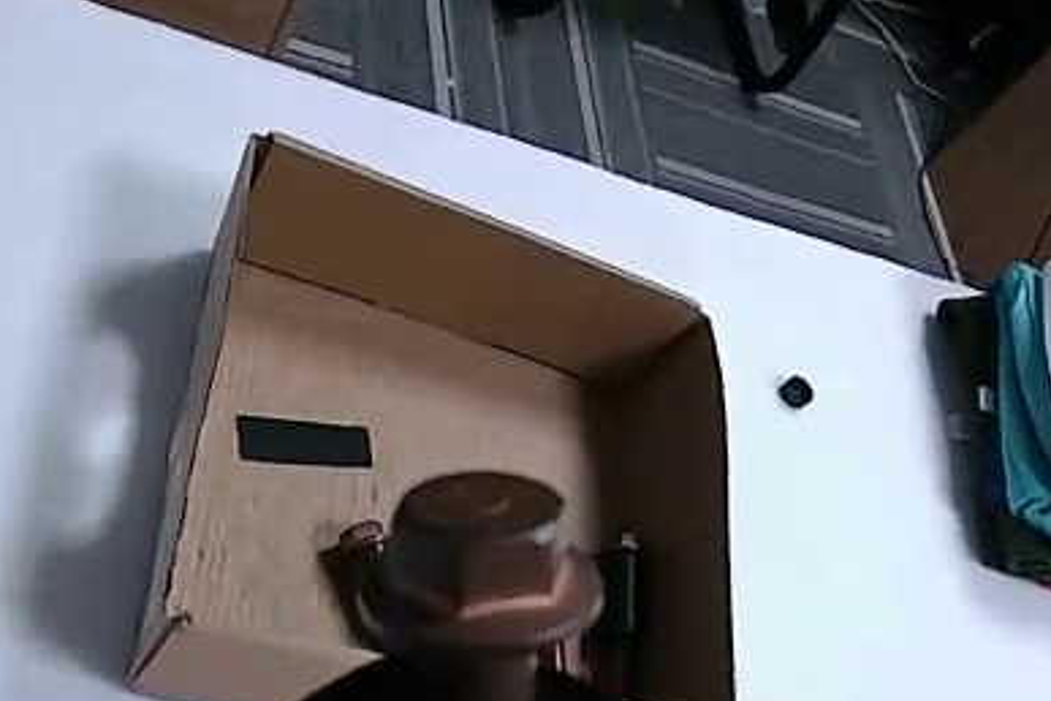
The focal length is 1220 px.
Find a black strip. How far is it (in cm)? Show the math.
Pixel: (272, 438)
Edge pixels: (238, 437), (371, 447)
Apparent span = √((371 - 238)² + (447 - 437)²) = 133 px
Actual span ≈ 5.1 cm
Depth = focal length × actual span / apparent span = 1220 × 5.1 / 133 = 46.8 cm
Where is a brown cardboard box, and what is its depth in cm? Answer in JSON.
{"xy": [367, 302], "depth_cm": 51.0}
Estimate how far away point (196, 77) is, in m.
0.532
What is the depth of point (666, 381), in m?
0.529
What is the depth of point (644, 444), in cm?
52.9
